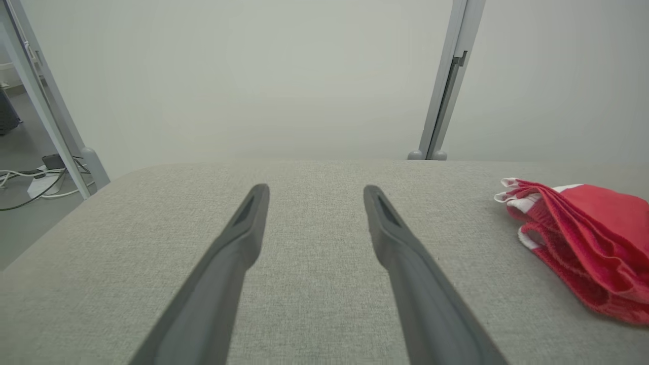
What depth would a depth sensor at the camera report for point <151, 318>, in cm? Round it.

18 cm

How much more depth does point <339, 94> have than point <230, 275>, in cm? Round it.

56 cm

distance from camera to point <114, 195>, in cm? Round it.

34 cm

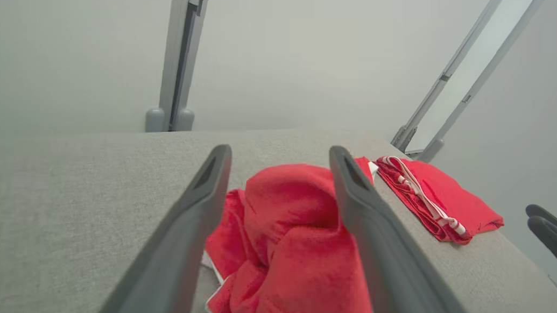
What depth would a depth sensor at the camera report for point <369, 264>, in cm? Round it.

7 cm

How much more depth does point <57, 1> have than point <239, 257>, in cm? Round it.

19 cm

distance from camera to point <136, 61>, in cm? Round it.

53 cm

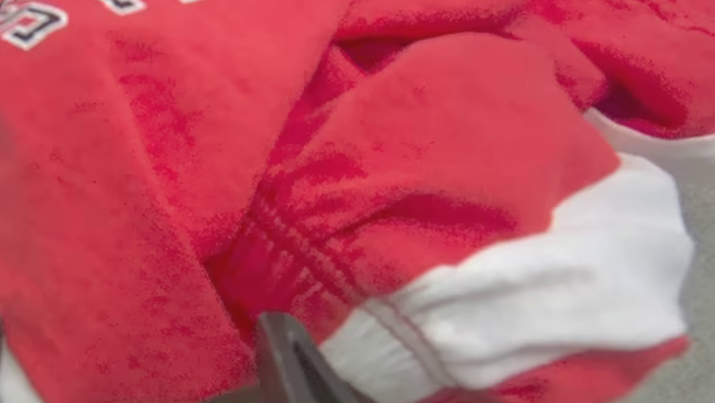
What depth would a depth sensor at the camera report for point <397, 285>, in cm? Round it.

11 cm

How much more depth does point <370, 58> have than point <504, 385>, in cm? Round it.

4 cm

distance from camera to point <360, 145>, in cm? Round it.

11 cm

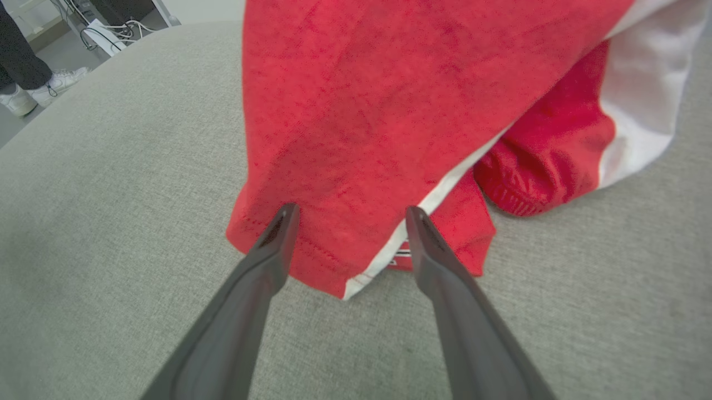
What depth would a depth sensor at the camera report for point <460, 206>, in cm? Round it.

13 cm

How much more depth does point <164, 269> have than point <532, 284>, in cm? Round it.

5 cm

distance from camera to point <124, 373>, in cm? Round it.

15 cm

